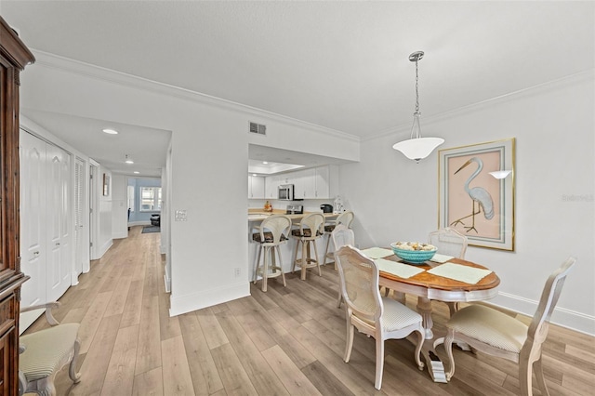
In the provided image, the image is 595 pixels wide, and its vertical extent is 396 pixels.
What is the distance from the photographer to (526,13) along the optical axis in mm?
1551

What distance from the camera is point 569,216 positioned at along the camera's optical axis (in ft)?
7.95

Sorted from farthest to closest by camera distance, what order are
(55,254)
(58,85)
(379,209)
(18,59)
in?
1. (379,209)
2. (55,254)
3. (58,85)
4. (18,59)

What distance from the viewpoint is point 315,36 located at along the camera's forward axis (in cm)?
177

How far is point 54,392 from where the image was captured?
1.30m

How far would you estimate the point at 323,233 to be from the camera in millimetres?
4312

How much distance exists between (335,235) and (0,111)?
2.77 metres

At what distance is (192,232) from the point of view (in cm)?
275

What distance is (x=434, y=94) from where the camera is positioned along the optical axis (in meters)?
2.75

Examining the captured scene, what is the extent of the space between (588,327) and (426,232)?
174 centimetres

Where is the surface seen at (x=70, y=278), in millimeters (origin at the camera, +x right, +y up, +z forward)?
(-3364, -1190, 3371)

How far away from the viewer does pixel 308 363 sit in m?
1.88

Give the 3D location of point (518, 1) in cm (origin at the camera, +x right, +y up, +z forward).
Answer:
(142, 126, 146)

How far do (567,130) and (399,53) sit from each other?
2.12 metres

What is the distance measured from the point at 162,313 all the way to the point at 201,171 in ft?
5.70

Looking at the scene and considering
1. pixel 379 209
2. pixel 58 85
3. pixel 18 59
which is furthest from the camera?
pixel 379 209

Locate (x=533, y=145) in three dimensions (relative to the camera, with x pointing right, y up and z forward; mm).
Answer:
(2726, 608, 2635)

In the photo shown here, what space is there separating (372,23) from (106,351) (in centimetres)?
345

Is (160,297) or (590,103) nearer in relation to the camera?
(590,103)

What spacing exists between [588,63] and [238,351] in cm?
418

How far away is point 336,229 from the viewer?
2.96m

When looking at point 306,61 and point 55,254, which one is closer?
point 306,61

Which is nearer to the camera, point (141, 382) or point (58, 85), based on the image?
point (141, 382)
